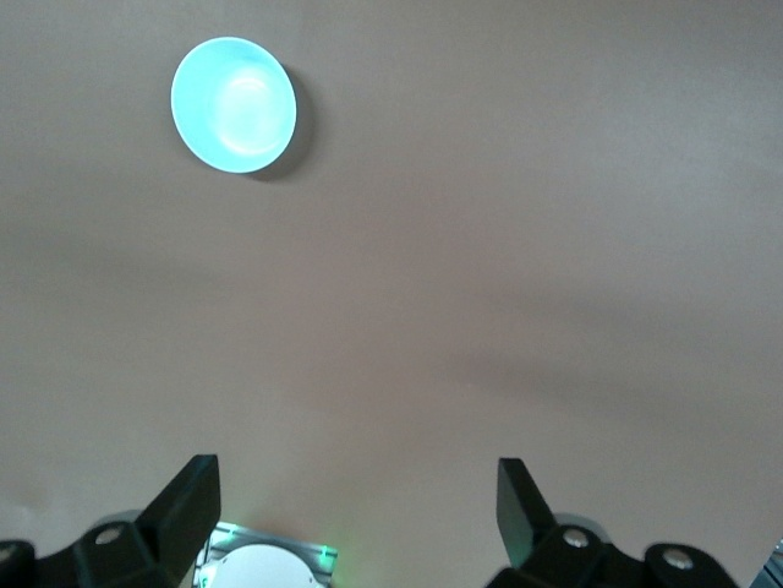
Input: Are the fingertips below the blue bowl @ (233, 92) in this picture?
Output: yes
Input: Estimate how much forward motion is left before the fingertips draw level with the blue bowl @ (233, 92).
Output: around 346 millimeters
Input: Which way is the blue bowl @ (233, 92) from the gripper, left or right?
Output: left
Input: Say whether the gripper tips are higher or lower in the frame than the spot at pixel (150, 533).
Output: higher
